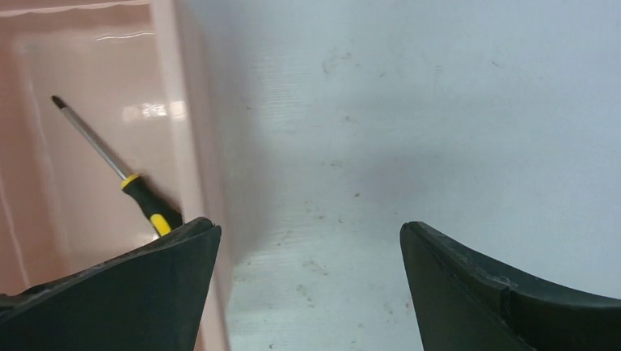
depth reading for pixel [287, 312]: 36.2 cm.
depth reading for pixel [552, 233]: 35.2 cm.
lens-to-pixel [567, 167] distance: 34.1 cm.
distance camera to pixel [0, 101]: 29.6 cm.
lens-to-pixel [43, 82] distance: 31.6 cm.
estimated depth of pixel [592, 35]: 31.9 cm.
